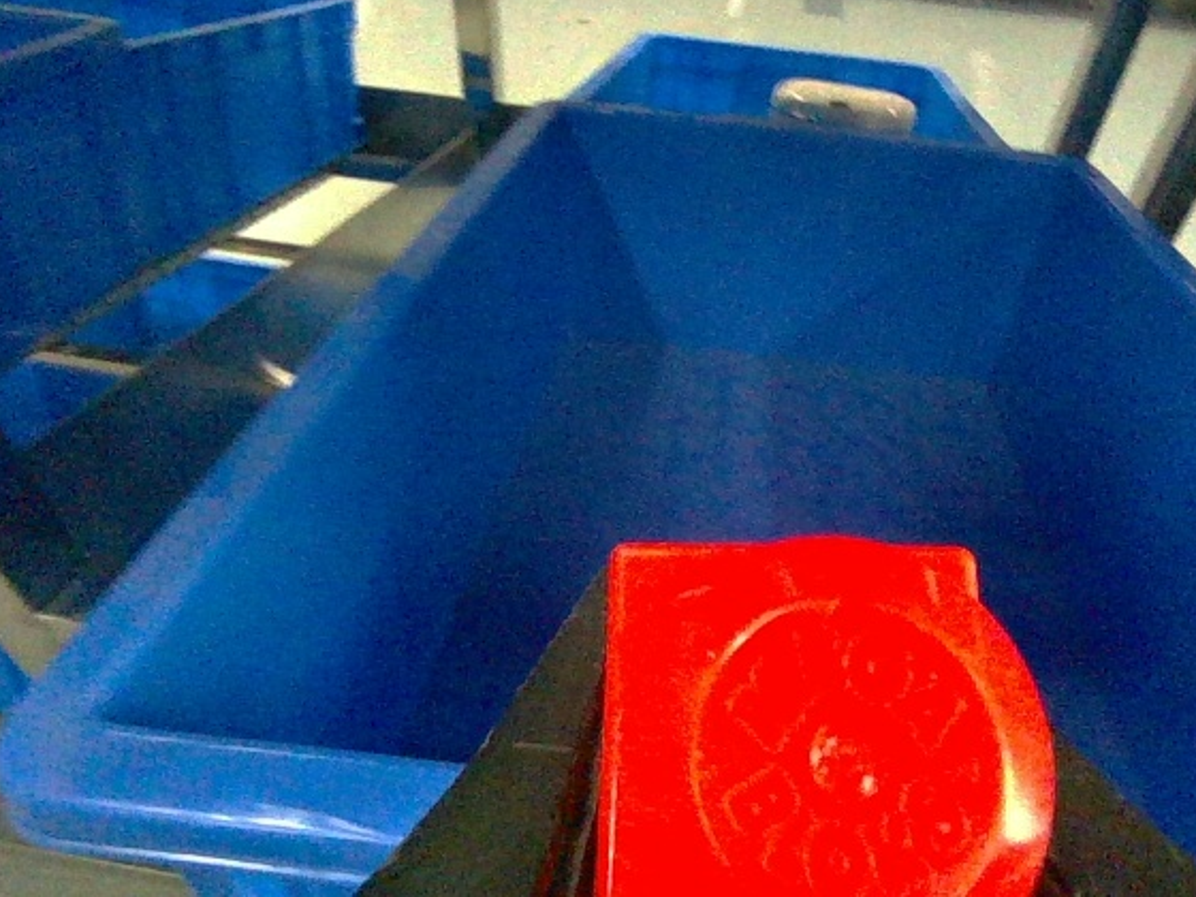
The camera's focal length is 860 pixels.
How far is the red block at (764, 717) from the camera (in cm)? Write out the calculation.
Real size ≈ 3.3 cm
Edges: (605, 717), (1045, 717)
Size in pixels = 1045 − 605 = 440 px
Distance from the camera = focal length × real size ÷ size in pixels = 860 × 3.3 ÷ 440 = 6.5 cm
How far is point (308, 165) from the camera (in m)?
0.921
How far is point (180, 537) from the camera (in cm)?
21.0
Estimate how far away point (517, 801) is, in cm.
6.1
